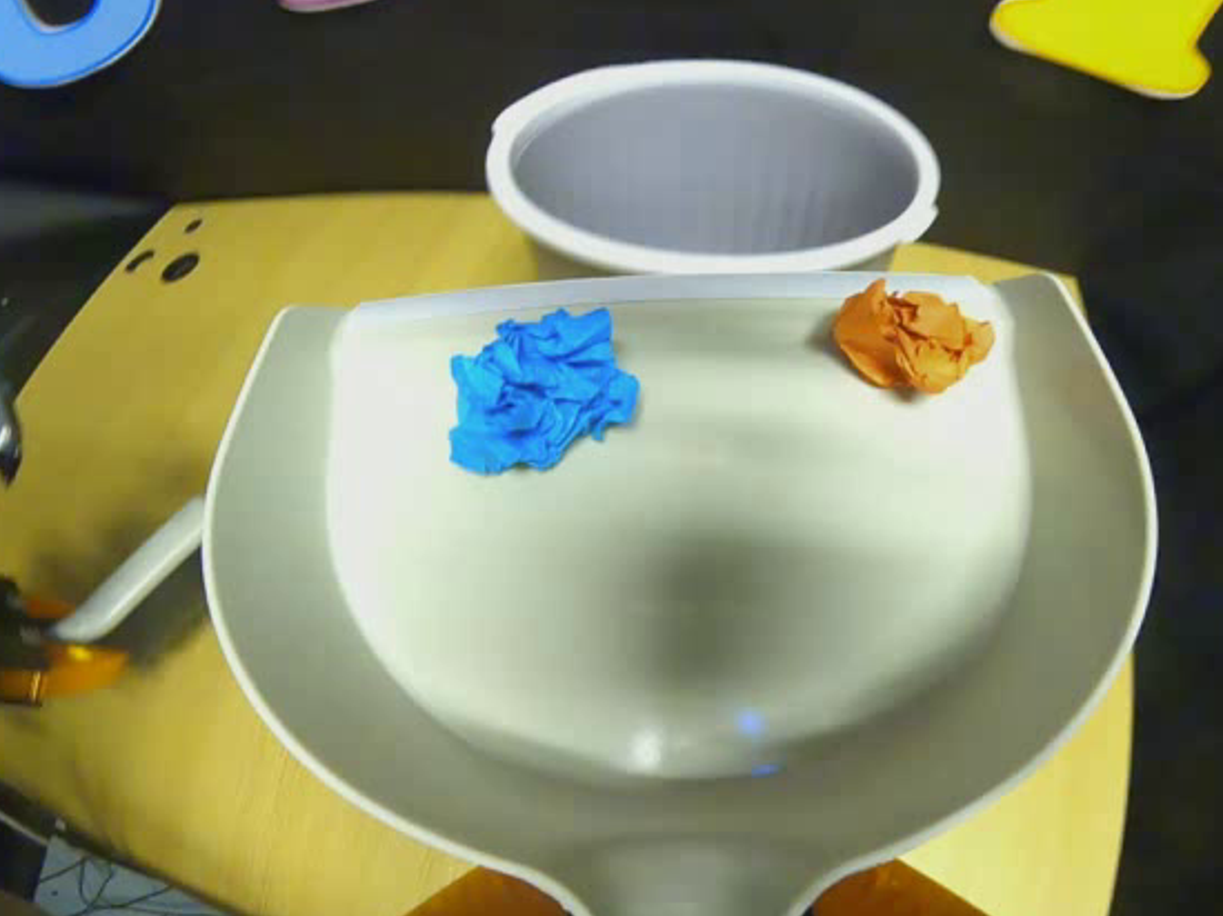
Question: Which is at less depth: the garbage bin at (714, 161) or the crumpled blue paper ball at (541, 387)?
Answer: the crumpled blue paper ball

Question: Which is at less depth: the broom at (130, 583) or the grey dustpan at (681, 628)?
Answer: the grey dustpan

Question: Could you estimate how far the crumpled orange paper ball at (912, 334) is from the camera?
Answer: ~16.4 centimetres

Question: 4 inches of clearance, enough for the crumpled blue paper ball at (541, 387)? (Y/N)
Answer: Y

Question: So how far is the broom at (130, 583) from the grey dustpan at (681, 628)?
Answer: ~38.8 centimetres

